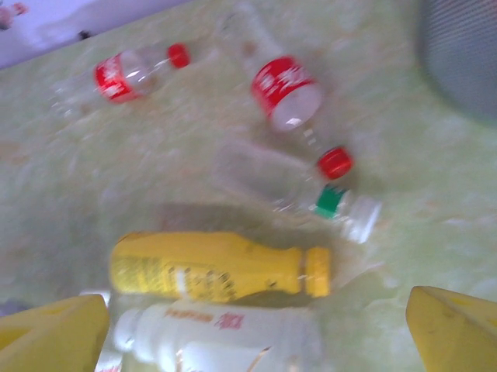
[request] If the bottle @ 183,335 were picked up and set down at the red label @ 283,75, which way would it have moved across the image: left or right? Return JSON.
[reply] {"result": "right"}
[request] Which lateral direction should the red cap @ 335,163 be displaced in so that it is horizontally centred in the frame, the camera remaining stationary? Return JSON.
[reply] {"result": "left"}
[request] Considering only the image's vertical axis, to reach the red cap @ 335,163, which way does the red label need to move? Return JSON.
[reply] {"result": "down"}
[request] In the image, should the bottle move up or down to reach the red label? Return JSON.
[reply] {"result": "up"}
